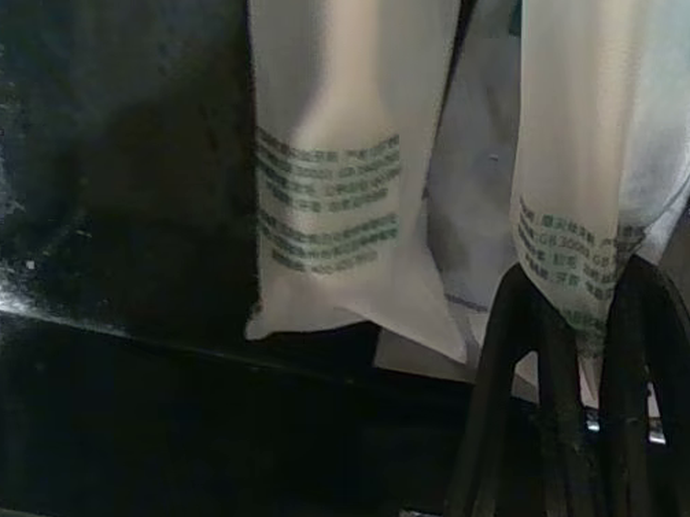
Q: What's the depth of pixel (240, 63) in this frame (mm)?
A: about 140 millimeters
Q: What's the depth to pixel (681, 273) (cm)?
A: about 14.0 centimeters
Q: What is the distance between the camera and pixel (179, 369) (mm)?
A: about 161 millimeters
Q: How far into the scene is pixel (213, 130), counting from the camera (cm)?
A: about 14.6 centimeters
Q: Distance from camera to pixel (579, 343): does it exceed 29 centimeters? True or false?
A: false
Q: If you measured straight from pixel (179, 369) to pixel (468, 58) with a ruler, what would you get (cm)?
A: about 7.3 centimeters
